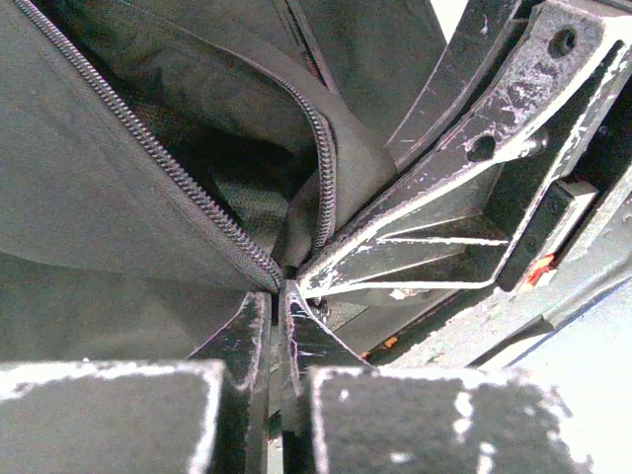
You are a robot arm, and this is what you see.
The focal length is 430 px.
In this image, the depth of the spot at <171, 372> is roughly 3.3cm.
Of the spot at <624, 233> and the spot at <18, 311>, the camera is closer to the spot at <18, 311>.
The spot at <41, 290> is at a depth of 24.5cm.
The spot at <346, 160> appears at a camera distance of 15.1cm.
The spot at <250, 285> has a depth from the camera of 15.2cm.
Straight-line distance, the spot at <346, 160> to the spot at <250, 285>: 5.6cm.
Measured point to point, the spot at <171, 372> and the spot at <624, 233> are 44.5cm apart.
